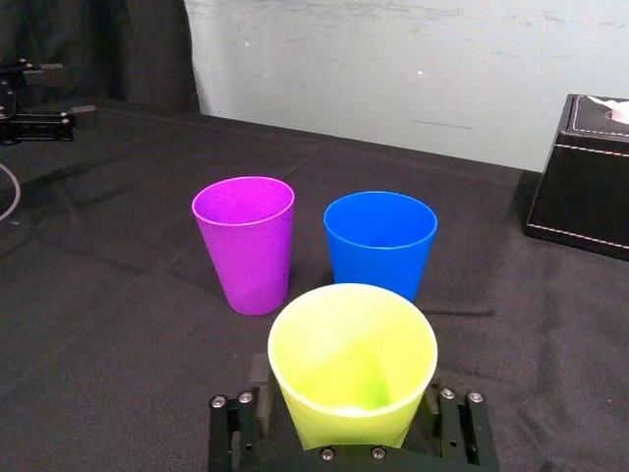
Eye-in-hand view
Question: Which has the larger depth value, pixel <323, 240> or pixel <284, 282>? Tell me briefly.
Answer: Farther: pixel <323, 240>

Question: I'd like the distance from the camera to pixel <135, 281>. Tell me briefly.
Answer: 306 mm.

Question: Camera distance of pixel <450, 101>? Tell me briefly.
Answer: 706 mm or so.

